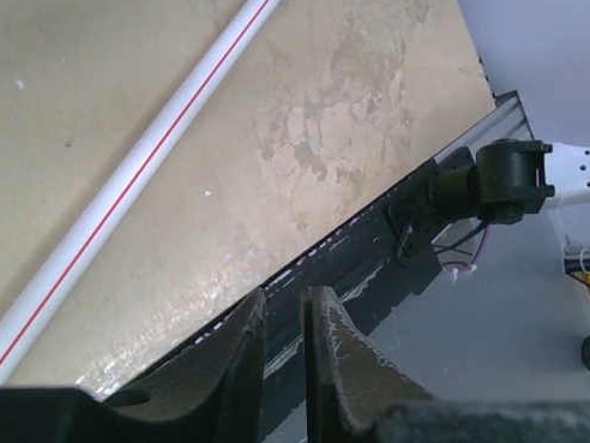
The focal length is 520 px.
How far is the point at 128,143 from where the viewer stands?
0.417 metres

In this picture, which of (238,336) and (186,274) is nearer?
(238,336)

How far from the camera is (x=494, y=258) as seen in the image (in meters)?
0.707

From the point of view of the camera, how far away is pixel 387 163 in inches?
23.95

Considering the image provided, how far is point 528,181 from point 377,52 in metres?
0.238

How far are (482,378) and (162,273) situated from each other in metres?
0.450

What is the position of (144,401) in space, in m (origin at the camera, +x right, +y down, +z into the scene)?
(-0.020, 0.024, 0.070)

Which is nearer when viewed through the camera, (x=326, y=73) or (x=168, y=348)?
(x=168, y=348)

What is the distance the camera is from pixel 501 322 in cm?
69.8

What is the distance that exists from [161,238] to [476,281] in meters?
0.435

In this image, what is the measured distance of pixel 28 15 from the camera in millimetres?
382

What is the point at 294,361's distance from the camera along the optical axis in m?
0.478

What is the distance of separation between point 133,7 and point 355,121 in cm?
26.2

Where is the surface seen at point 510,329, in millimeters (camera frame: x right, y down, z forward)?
(303, 152, 710)

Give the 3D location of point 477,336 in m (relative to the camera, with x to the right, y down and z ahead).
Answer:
(0.238, 0.150, 0.660)

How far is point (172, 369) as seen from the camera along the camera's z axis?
0.281 feet

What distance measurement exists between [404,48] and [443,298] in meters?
0.321

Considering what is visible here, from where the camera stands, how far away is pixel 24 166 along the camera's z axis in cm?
36.9

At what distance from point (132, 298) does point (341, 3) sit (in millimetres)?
406

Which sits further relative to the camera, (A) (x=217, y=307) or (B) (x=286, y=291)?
(B) (x=286, y=291)

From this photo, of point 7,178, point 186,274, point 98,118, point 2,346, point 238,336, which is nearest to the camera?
point 238,336

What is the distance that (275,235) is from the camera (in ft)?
1.624

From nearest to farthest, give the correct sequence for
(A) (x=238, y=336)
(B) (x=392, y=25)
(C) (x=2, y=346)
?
(A) (x=238, y=336)
(C) (x=2, y=346)
(B) (x=392, y=25)
